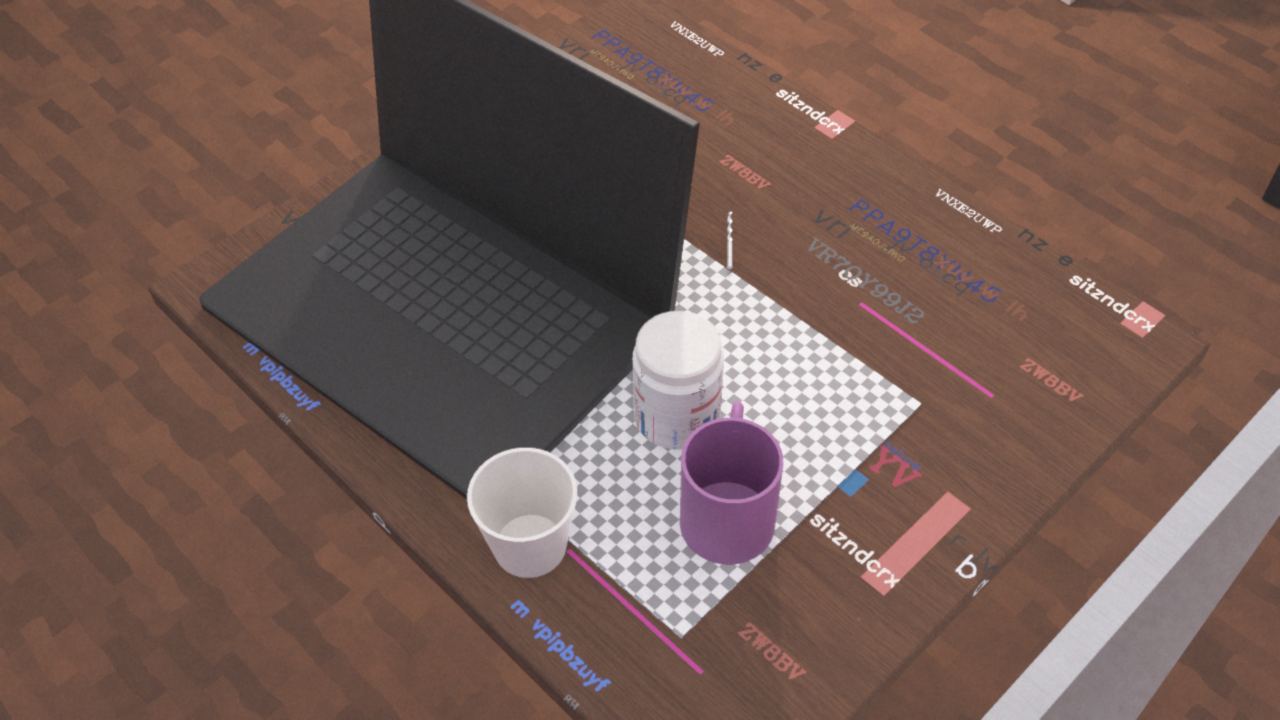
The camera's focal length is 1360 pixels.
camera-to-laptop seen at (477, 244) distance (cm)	125.5
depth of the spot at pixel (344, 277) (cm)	123.3
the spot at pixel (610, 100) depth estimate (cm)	107.9
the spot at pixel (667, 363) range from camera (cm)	105.5
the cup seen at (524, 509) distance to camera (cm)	108.3
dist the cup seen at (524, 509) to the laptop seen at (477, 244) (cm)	29.0
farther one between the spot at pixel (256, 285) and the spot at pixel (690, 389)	spot at pixel (256, 285)
